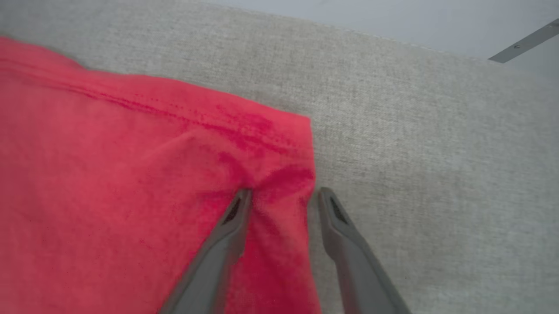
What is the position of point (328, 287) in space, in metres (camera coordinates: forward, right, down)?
(0.112, 0.026, 0.069)

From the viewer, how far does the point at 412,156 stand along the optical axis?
0.14 meters

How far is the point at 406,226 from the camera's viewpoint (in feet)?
0.42

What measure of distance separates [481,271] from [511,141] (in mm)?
92

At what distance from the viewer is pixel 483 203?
0.13 meters

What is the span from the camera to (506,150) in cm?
14.2

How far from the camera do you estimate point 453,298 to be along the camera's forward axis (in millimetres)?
119

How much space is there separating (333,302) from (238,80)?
0.14 meters

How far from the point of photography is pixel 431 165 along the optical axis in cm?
13.7

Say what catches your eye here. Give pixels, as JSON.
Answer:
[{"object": "garment", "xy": [130, 183]}]

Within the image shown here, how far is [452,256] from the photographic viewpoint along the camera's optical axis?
12.4cm

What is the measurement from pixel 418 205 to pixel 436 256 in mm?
31

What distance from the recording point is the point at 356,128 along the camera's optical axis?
138mm

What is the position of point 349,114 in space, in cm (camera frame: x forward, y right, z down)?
(13.9, 4.6, -2.7)
